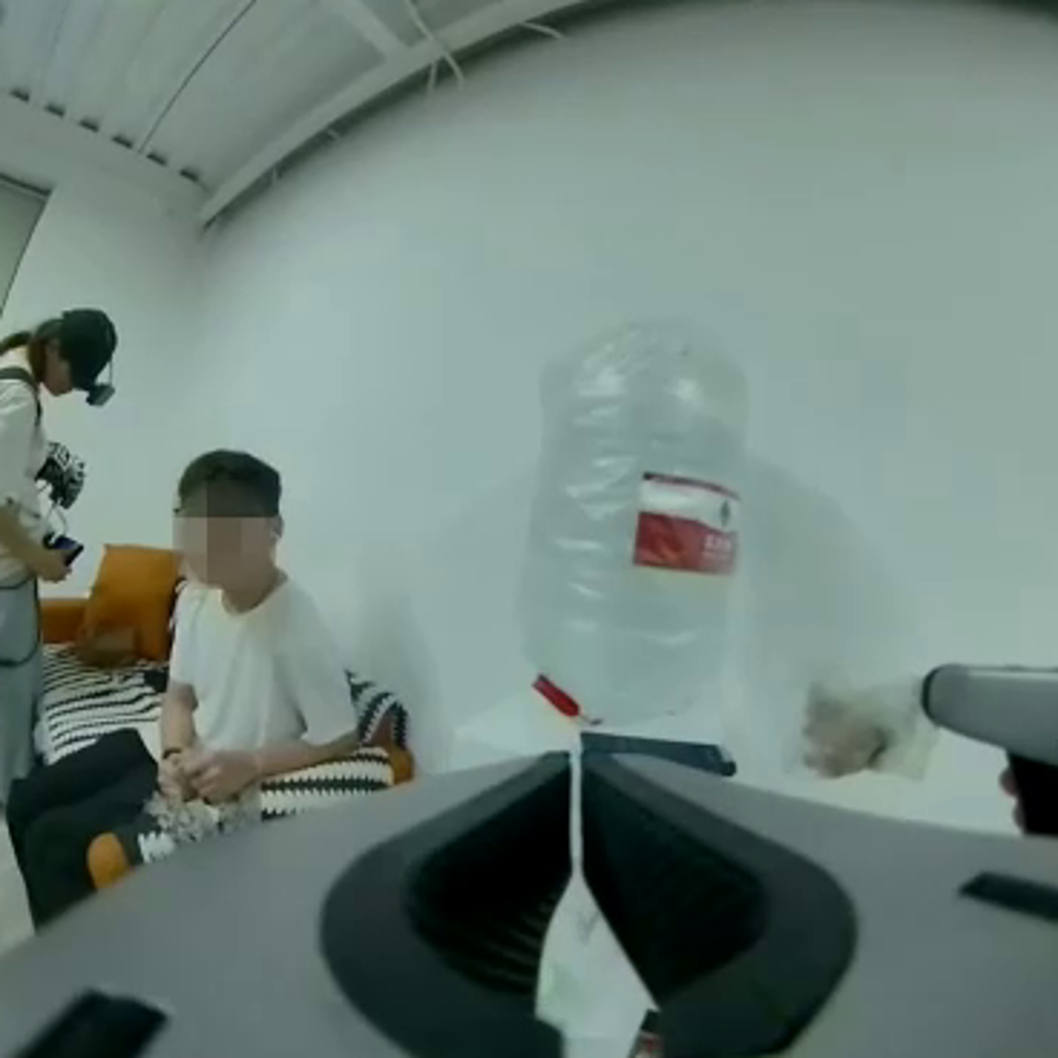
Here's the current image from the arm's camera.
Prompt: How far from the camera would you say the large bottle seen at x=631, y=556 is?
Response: 17.6 inches or so.

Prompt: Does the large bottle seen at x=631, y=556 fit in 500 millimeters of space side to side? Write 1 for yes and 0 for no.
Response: 1

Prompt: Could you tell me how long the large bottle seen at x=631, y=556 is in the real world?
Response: Looks like 17.6 inches.

